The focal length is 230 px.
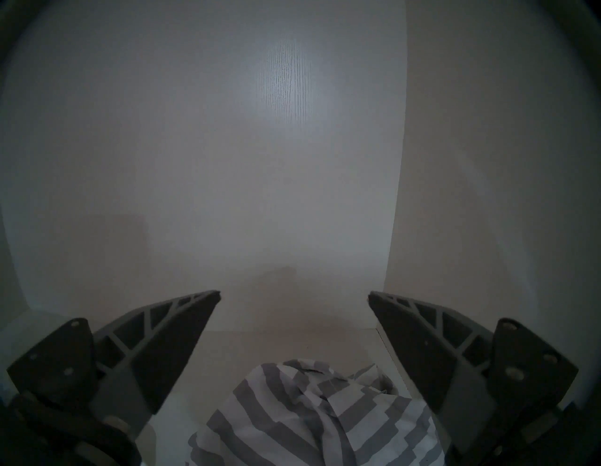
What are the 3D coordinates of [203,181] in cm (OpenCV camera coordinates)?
(-16.6, -8.5, 39.5)

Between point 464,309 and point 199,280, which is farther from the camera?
point 199,280

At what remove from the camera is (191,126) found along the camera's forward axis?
36.7 centimetres

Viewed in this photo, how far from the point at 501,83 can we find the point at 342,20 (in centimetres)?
28.4

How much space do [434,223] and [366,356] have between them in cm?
29.1

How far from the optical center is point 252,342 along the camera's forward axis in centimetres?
46.4

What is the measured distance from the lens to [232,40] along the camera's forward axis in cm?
33.0

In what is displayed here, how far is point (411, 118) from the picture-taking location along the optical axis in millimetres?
361

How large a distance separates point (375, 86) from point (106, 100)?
1.571 feet

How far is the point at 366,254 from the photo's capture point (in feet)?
1.48

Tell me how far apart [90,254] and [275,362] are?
44.3cm

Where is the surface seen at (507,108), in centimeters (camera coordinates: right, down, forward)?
(20.4, -11.7, 17.6)

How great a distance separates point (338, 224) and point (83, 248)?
536 millimetres

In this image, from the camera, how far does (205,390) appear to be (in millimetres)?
346

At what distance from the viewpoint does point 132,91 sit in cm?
34.1

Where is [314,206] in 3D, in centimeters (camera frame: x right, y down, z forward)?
(3.1, -4.4, 41.8)

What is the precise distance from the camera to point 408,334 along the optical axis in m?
0.08

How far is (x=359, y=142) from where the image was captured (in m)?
0.39

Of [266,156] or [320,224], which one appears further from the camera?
[320,224]

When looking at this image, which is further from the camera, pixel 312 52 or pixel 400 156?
pixel 400 156

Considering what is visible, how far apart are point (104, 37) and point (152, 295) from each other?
1.720ft
